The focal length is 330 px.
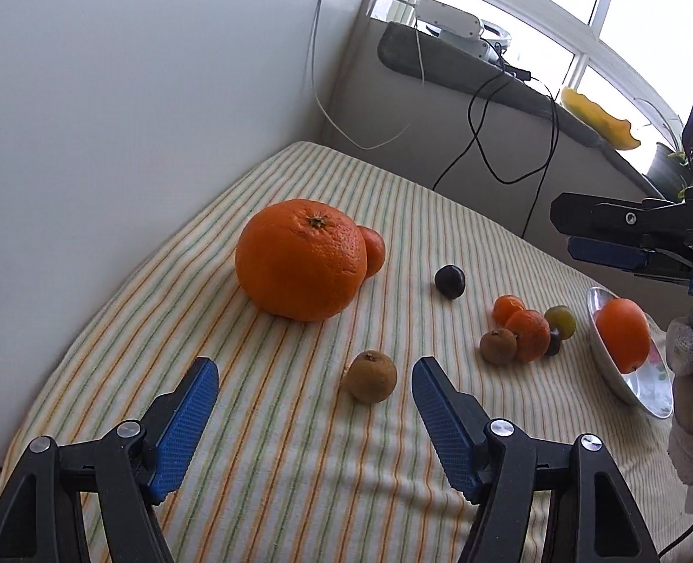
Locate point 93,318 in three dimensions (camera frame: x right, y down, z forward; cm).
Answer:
(-13.8, 2.2, 14.3)

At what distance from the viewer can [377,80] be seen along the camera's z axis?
468 mm

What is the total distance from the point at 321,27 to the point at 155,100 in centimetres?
26.9

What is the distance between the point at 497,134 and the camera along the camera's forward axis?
473 millimetres

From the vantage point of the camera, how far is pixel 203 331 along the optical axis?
0.160 m

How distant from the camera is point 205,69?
0.157 metres

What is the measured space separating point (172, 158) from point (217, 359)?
0.122 m

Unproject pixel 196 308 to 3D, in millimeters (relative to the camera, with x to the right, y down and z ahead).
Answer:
(-81, 15, 168)

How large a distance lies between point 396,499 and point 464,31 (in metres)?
0.611

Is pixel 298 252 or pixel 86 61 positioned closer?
pixel 86 61

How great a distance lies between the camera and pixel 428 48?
0.420m

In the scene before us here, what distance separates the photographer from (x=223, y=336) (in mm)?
163

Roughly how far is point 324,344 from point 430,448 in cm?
8.1

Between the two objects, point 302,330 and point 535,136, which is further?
point 535,136

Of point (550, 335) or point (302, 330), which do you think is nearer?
point (302, 330)

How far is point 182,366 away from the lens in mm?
141

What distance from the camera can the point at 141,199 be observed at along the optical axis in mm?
158

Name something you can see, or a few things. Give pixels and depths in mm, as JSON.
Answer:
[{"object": "small brown fruit", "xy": [370, 377], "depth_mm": 153}, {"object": "striped cloth", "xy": [300, 482], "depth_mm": 121}]
